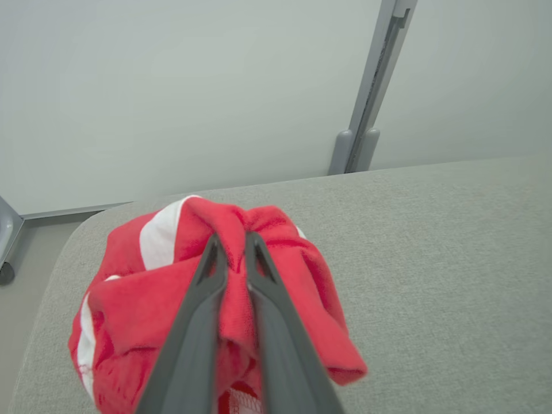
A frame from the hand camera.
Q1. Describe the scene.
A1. A gripper with two dark fingers is at a bunched-up red cloth with white stripes. The cloth is over a grey, speckled surface with a rounded corner. Behind it are pale panels with a grey metal upright between them.

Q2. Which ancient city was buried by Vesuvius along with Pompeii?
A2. Herculaneum was also buried by the eruption of Vesuvius in AD 79.

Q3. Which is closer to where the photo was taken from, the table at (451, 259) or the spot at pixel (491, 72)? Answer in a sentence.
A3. The table at (451, 259) is the nearer one.

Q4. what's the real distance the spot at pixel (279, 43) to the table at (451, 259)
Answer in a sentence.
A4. It comes to 46.5 centimeters.

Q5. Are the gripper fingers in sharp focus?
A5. No, they look blurry.

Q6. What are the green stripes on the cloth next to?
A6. The stripes are white, not green; they're beside red fabric.

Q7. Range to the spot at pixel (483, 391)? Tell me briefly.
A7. Roughly 23.9 centimeters from the viewpoint.

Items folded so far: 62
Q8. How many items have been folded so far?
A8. So far, 62 items have been folded.

